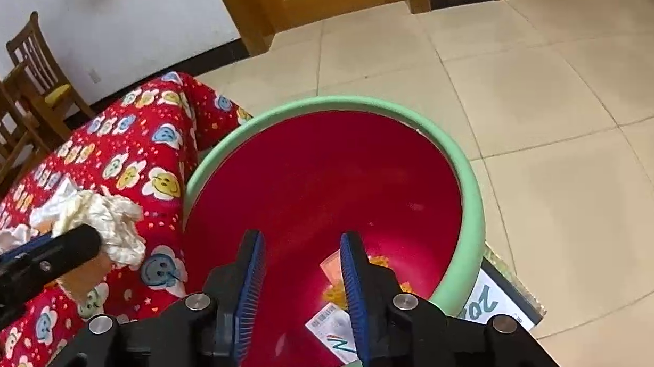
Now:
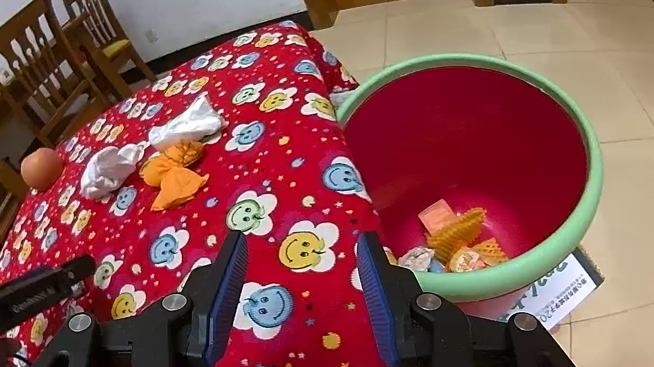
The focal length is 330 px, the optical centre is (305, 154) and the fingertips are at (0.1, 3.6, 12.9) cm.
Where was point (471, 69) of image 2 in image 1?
[338, 112]
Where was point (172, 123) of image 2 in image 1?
[46, 205]
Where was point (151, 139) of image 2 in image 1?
[32, 221]
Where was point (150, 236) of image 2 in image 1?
[36, 314]
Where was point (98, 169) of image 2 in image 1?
out of view
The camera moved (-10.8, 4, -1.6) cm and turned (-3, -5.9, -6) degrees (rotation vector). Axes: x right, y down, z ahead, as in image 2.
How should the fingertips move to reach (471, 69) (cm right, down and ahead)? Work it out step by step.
Match in image 1: (338, 112)
Lens distortion: too large to triangulate
Depth by eye ≈ 29.8 cm
Right of the camera ≈ 16.9 cm
Down from the camera ≈ -8.7 cm
From the fingertips = (right, down, depth) - fingertips = (16.9, -8.7, 29.8) - (0.1, 3.6, 12.9) = (16.8, -12.3, 16.9) cm
Would closing now pinch that exact spot? no
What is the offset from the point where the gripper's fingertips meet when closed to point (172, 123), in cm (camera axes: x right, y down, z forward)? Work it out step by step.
Match in image 1: (46, 205)
Lens distortion: too large to triangulate
Depth by eye ≈ 29.3 cm
Right of the camera ≈ -12.6 cm
Down from the camera ≈ -2.9 cm
From the fingertips = (right, down, depth) - fingertips = (-12.6, -2.9, 29.3) - (0.1, 3.6, 12.9) = (-12.7, -6.5, 16.4) cm
Would closing now pinch that exact spot? no
